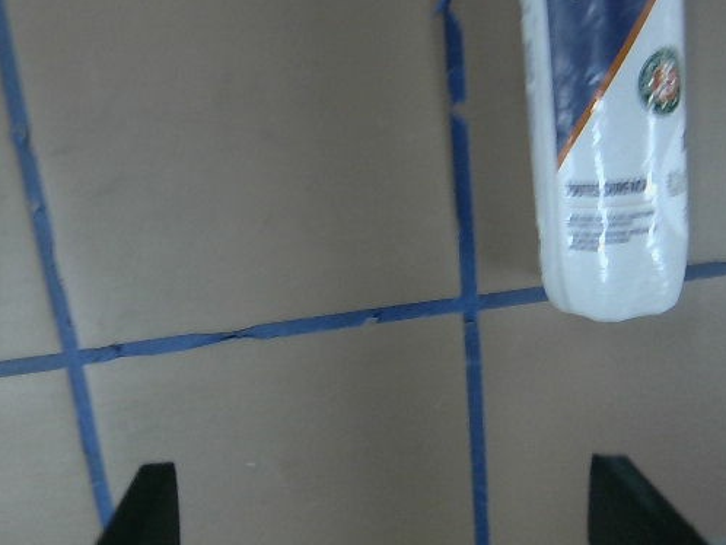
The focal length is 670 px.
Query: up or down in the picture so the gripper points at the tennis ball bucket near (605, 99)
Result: up
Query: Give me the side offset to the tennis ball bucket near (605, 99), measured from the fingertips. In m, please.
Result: 0.118 right
